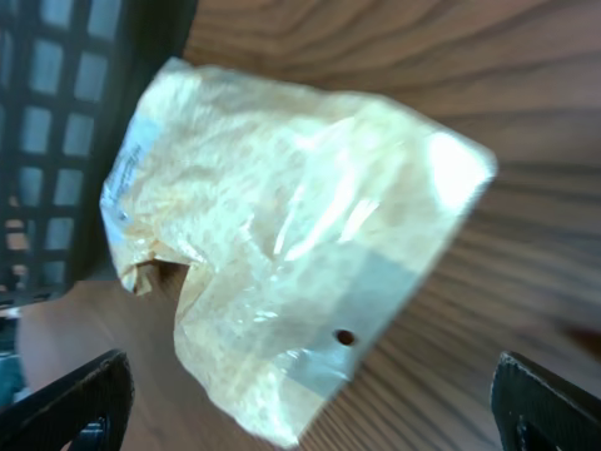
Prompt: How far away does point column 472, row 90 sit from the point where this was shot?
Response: 0.129 meters.

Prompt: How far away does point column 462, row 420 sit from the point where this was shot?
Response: 0.128 meters.

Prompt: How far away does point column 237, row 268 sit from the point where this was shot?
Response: 0.169 meters.

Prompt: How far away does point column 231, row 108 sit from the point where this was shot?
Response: 0.179 meters.

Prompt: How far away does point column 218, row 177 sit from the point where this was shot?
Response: 0.174 meters.

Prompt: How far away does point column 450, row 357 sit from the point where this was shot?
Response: 0.132 meters.

